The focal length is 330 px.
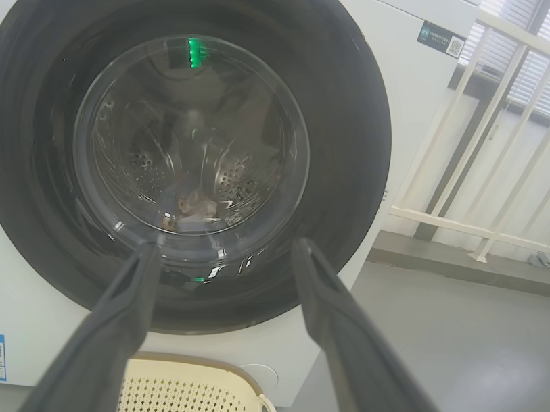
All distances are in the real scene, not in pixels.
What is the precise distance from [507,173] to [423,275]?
73.2 cm

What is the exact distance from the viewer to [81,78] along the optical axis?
34.9 cm

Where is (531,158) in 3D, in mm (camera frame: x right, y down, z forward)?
(1288, -239, 1777)

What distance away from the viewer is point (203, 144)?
0.42 m

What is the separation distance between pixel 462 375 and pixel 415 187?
0.92 meters

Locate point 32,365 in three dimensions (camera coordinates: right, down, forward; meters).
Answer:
(-0.390, 0.259, 0.478)

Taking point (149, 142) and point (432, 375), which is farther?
point (432, 375)

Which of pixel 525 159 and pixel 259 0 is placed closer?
pixel 259 0

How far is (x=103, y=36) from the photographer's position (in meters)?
0.33

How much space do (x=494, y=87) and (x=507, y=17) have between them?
0.947 ft

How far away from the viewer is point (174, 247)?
1.556 feet

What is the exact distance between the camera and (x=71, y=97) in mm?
354

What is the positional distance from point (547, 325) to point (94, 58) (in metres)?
1.94

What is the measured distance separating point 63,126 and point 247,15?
24.6 centimetres

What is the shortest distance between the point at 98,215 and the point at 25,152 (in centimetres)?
11.6

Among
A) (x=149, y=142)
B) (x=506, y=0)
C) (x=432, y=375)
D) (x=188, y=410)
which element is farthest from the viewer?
(x=506, y=0)

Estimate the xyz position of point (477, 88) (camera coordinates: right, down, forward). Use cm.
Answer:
(91.0, -52.9, 158.4)

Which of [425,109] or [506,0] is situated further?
[506,0]

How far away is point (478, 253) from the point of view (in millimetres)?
1837

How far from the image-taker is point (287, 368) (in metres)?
0.60

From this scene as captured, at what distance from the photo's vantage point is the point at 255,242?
1.560ft

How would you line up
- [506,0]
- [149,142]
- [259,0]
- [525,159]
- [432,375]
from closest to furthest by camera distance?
[259,0] → [149,142] → [432,375] → [506,0] → [525,159]

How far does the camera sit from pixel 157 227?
0.46 metres
